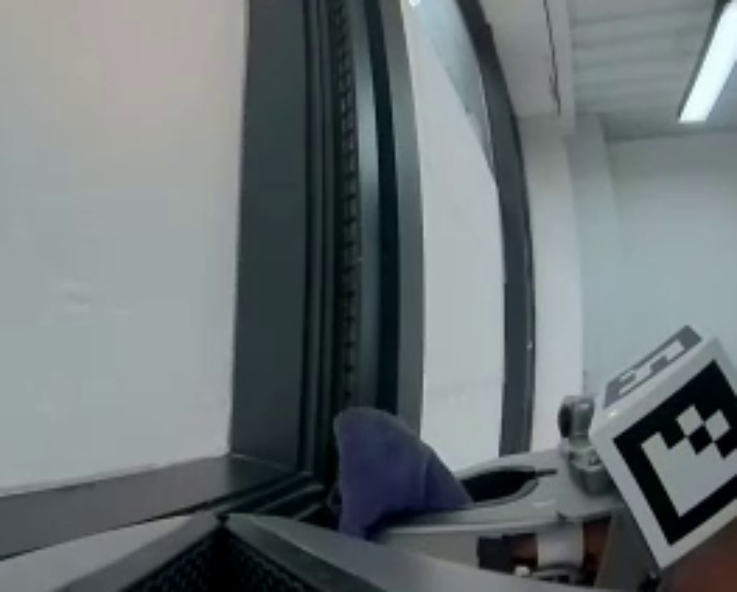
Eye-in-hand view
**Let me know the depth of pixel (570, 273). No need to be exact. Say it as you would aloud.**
two thousand eight hundred twenty-five millimetres

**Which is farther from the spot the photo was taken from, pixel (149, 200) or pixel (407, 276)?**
pixel (407, 276)

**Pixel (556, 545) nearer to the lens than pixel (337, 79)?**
yes

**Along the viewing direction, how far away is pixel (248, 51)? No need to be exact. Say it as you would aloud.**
two hundred ninety-seven millimetres

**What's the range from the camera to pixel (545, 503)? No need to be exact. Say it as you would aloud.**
one hundred eighty-eight millimetres

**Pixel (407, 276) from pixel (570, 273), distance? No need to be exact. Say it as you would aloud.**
two thousand eight hundred forty-one millimetres

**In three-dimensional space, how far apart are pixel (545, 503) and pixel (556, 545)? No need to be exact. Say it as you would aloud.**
nineteen millimetres

